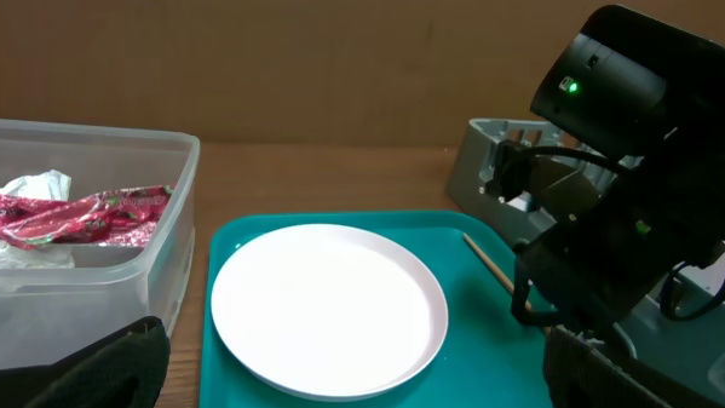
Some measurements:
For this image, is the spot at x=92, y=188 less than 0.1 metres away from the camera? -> No.
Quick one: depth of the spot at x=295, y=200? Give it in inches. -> 18.7 inches.
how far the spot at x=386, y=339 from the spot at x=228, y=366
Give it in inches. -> 4.6 inches.
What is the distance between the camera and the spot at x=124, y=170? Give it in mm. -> 336 millimetres.
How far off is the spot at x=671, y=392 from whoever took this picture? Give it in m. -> 0.063 metres.
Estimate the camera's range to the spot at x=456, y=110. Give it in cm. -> 67.2 centimetres.
